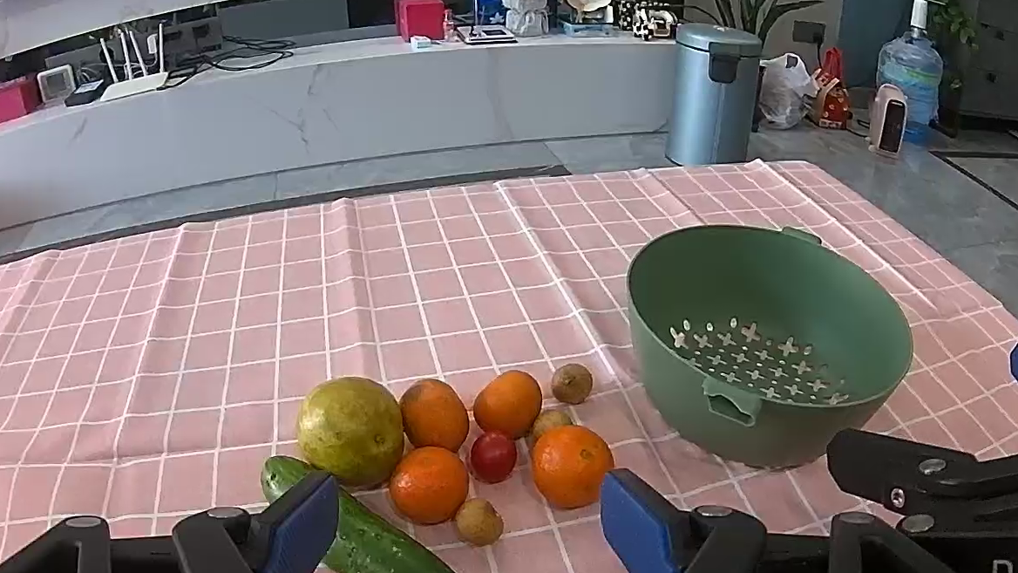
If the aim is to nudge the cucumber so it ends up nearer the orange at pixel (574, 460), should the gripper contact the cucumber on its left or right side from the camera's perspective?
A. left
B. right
A. left

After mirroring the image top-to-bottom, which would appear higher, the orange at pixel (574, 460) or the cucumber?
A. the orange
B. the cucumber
B. the cucumber

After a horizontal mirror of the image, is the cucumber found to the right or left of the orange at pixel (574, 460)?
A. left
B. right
B. right

